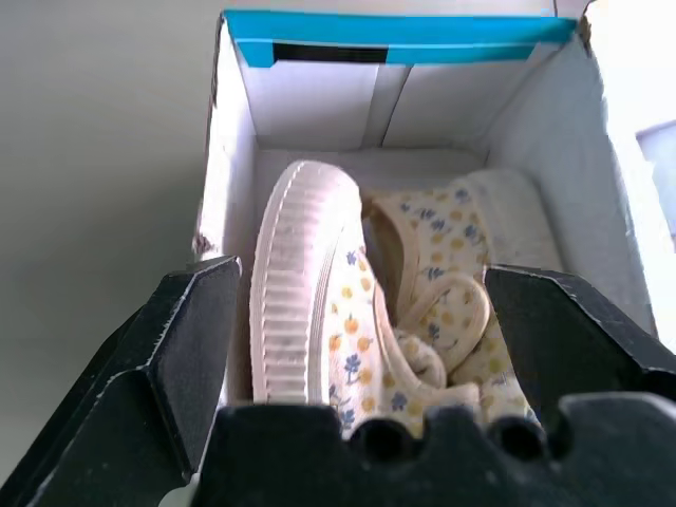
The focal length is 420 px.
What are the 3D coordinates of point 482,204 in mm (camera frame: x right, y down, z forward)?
(70, -23, 197)

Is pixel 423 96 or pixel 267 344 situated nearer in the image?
pixel 267 344

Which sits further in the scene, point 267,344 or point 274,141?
point 274,141

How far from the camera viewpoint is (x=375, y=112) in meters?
0.217

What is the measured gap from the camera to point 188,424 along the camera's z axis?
67mm

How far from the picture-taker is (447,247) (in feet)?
0.642

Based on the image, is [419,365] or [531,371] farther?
[419,365]

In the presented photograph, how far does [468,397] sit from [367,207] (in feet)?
0.328

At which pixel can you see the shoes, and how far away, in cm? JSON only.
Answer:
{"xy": [369, 318], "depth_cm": 16.4}

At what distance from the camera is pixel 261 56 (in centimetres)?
17.4

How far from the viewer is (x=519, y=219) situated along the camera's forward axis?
7.55 inches

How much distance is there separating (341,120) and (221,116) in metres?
0.086

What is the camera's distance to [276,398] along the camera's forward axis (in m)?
0.135

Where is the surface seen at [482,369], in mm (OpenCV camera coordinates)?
(59, 46, 165)

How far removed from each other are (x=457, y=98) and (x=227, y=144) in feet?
0.407

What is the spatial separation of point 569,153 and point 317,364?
141mm

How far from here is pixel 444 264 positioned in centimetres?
19.3

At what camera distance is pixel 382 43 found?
173 mm
